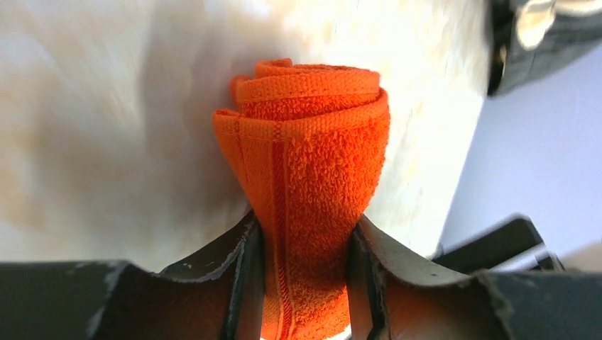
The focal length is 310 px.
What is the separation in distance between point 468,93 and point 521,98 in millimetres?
275

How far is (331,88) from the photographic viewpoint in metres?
0.089

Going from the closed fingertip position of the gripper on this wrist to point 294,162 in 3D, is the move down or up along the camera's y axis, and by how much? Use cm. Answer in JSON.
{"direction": "up", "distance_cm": 2.1}

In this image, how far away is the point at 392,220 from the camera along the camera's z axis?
363 mm

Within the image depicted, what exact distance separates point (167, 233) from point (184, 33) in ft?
0.246

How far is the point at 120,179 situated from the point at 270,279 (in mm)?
61

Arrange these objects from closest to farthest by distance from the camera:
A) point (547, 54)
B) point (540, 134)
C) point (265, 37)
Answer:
point (265, 37) → point (547, 54) → point (540, 134)

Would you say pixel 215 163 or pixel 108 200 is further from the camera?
pixel 215 163

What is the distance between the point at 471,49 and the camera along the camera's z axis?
430mm

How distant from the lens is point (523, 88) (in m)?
0.675

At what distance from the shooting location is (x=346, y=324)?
0.126 meters

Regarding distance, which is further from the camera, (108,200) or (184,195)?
(184,195)

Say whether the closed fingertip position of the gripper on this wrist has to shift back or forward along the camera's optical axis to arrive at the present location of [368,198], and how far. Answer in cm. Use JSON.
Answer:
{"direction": "back", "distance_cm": 4.0}

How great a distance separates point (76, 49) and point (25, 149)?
0.029m

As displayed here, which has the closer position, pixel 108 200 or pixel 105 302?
pixel 105 302

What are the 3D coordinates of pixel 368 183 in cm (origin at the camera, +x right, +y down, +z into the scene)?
(2.1, 0.4, 10.4)

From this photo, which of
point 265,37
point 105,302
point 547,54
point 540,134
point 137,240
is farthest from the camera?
point 540,134

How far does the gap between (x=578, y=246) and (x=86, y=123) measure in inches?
33.52

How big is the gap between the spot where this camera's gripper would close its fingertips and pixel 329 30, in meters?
0.097

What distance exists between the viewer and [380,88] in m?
0.107

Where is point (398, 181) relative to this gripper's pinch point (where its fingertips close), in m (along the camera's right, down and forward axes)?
(0.102, -0.007, 0.188)

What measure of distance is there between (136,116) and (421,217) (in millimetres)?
459

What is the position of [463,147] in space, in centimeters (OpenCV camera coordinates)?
(31.7, -4.5, 61.3)

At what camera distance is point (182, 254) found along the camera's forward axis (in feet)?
0.426

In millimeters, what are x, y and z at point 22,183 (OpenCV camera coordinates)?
(-75, 4, 80)

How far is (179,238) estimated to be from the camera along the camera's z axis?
126 millimetres

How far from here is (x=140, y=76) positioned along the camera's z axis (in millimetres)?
96
